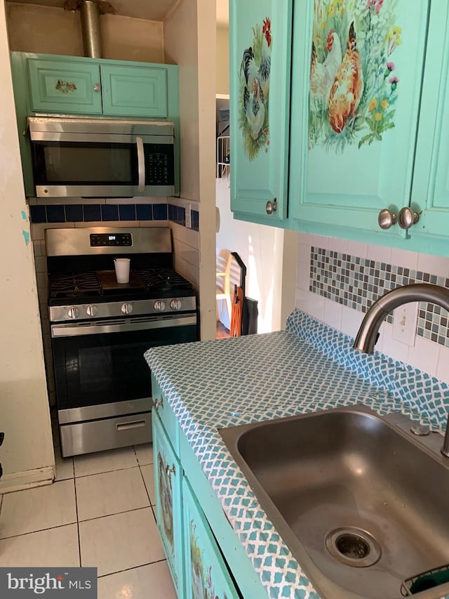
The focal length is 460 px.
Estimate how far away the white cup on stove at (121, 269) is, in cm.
266.4
